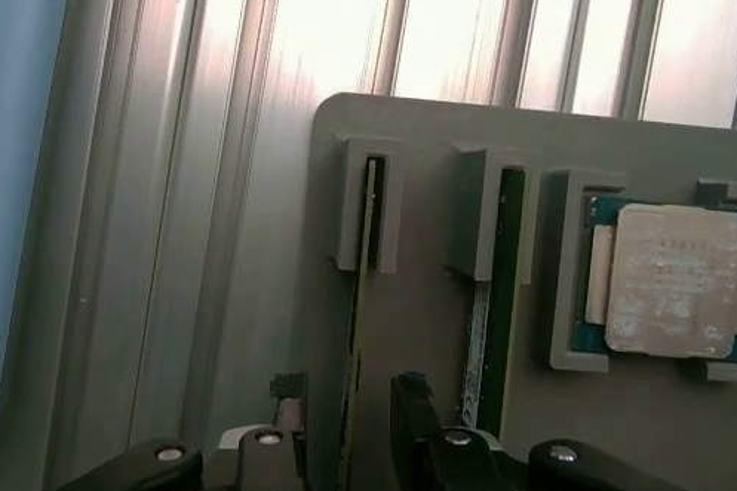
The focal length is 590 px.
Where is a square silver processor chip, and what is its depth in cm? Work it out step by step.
Location: (678, 292)
Edge pixels: (671, 356), (689, 207)
Size in pixels = sqrt((689 - 671)**2 + (356 - 207)**2) = 150 px
Physical size ~ 4.3 cm
Distance from the camera = focal length * physical size / size in pixels = 590 * 4.3 / 150 = 16.9 cm
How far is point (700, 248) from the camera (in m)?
0.165
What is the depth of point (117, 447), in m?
0.180
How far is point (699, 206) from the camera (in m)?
0.175
